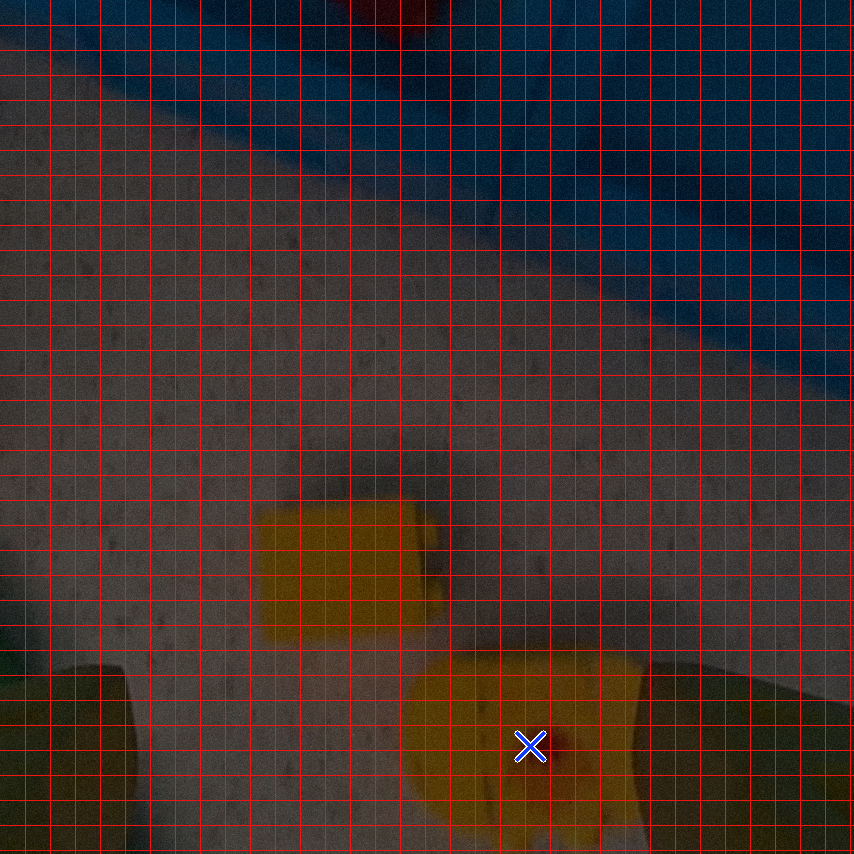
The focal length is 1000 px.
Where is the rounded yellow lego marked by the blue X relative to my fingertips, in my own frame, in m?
right by 0.034, down by 0.106 and forward by 0.091
